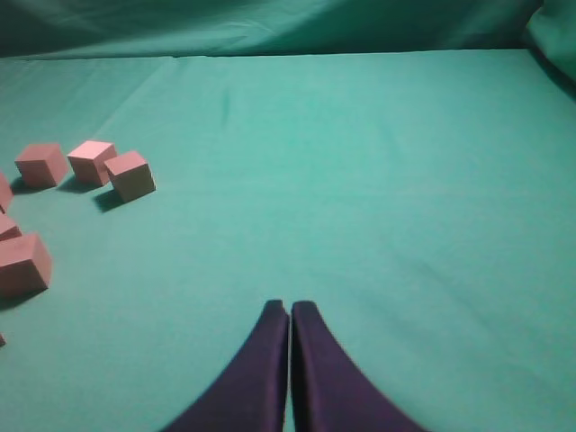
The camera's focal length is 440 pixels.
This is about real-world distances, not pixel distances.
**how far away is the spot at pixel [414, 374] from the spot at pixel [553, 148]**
0.271 meters.

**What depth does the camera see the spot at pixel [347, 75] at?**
0.566 meters.

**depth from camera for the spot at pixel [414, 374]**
0.231 meters.

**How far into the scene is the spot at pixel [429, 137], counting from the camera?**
0.424 meters.

